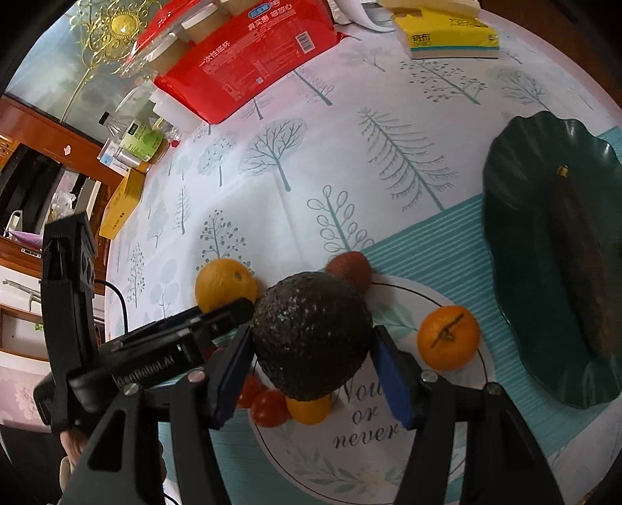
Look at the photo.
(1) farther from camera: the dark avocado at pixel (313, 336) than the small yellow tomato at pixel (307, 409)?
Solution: no
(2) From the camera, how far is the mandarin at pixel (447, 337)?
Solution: Roughly 107 mm.
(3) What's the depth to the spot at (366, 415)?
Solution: Estimated at 142 mm.
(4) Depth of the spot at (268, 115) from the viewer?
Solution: Depth: 273 mm.
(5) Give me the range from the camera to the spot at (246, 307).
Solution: About 162 mm from the camera.
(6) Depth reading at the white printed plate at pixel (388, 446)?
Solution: It's roughly 128 mm from the lens.
